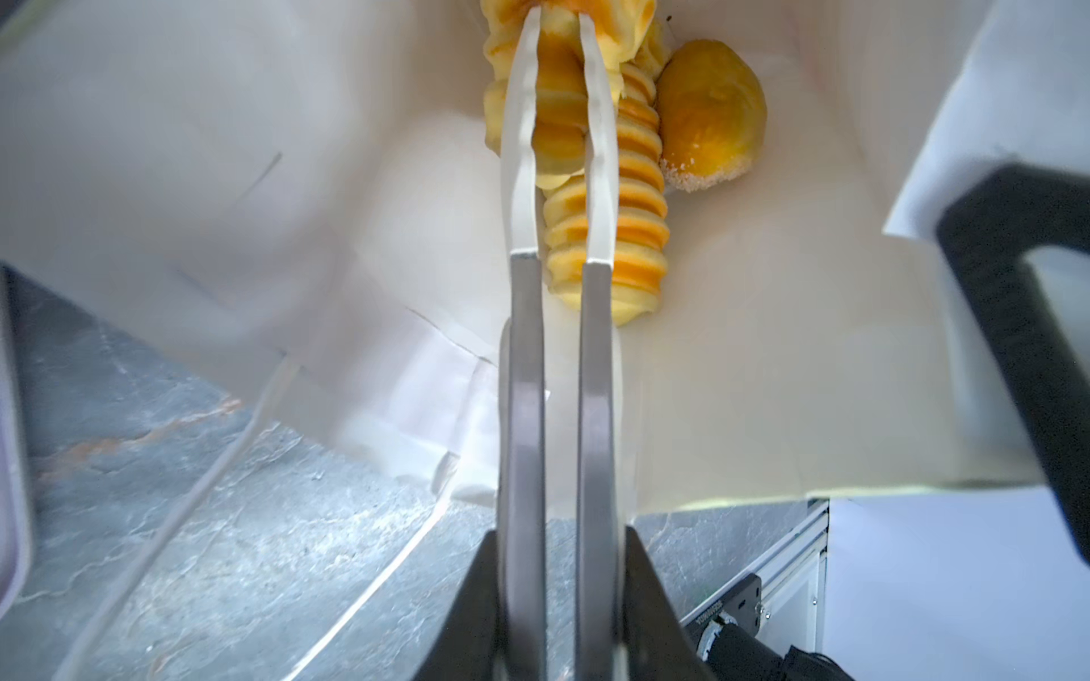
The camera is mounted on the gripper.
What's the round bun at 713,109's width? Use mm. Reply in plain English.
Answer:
Approximately 48 millimeters.
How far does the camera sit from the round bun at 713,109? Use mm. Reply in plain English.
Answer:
Roughly 176 millimeters from the viewpoint.
